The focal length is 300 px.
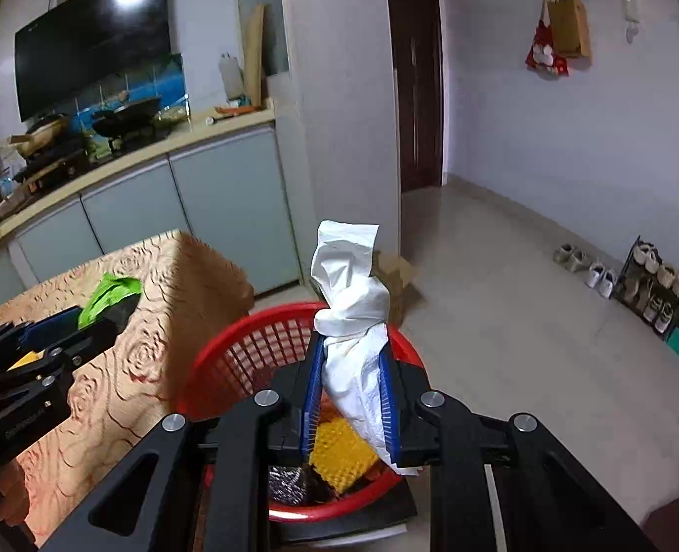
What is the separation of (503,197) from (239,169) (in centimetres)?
166.4

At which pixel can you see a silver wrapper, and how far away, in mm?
(285, 484), 208 mm

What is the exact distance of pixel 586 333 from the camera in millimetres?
949

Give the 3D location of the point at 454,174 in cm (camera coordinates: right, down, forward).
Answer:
(88.7, -78.1, 214.9)

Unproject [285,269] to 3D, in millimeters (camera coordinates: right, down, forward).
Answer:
(-235, -26, 1307)

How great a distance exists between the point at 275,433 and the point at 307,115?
0.819 m

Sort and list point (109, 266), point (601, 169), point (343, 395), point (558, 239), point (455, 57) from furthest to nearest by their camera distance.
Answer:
point (455, 57)
point (558, 239)
point (601, 169)
point (109, 266)
point (343, 395)

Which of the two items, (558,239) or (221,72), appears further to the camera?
(558,239)

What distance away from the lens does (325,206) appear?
918 mm

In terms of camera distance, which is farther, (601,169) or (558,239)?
(558,239)

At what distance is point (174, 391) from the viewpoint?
233mm

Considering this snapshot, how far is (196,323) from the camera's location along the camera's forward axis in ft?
1.196

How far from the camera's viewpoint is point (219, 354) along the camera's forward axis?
10.61 inches

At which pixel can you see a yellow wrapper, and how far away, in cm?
[340,452], 22.4 cm

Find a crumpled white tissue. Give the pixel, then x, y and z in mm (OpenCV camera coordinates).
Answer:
(352, 308), at (5, 12, 112)

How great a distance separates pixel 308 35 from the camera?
60.4cm

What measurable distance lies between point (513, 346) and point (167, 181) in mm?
1373

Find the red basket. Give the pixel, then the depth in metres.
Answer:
(234, 353), 0.284 metres

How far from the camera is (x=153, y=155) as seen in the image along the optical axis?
0.809 m

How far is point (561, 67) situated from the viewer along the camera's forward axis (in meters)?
0.951

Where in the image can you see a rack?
(649, 283)

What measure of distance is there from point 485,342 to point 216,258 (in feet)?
3.159
